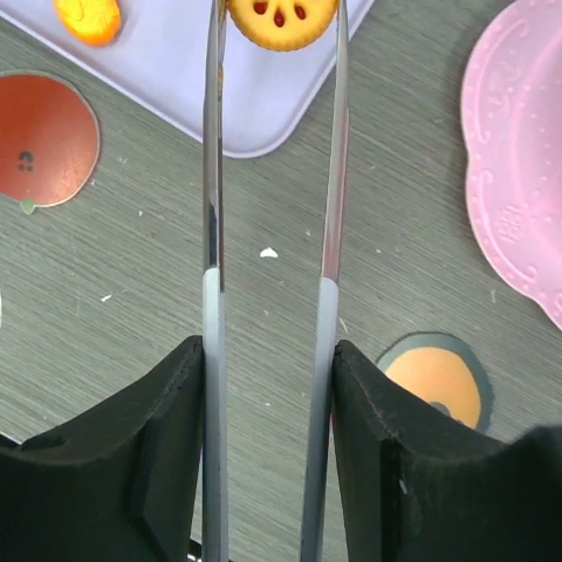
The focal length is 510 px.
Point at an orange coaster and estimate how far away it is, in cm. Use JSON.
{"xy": [29, 134], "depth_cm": 30.7}
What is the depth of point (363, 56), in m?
0.301
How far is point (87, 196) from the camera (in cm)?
31.2
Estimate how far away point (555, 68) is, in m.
0.296
